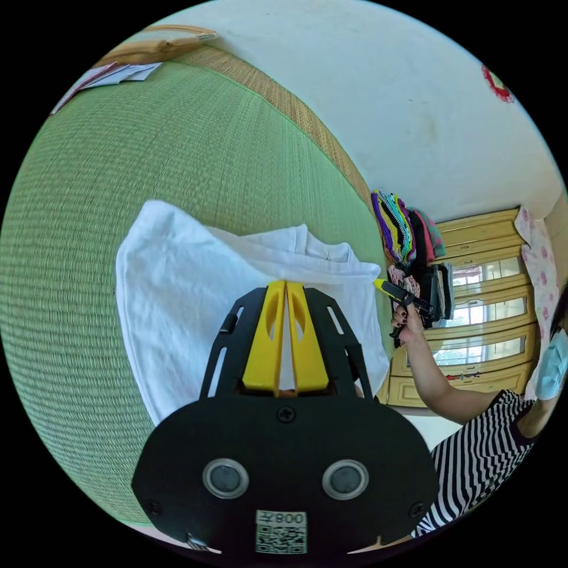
How far into the scene is pixel (160, 196), counting from the camera, in inches?
5.0
How far into the scene is pixel (147, 358), counting from the camera, in inches?
4.0
How far into the scene is pixel (174, 345), counting from the camera, in inches?
4.7
How far into the scene is pixel (193, 205), counting from the camera, in inches?
6.1
How far into the scene is pixel (183, 357), counting from the camera, in inches?
4.8
How far into the scene is pixel (173, 402), counting from the camera, in inches?
4.2
Compute the depth of pixel (367, 180) in camera coordinates. Give it in inches.
36.3
